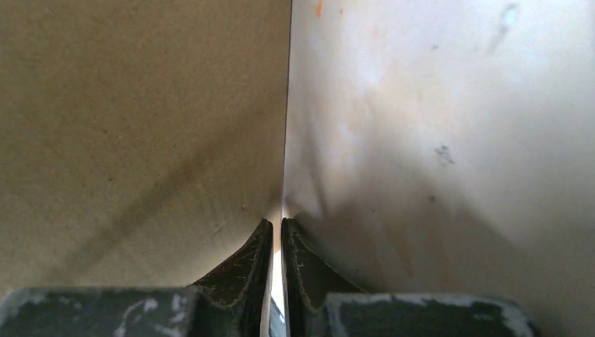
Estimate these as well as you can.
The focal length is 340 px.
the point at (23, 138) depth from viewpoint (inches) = 2.6
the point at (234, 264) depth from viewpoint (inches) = 3.4
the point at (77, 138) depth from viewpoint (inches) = 3.0
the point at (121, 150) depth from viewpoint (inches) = 3.3
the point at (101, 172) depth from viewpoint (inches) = 3.3
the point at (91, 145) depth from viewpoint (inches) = 3.1
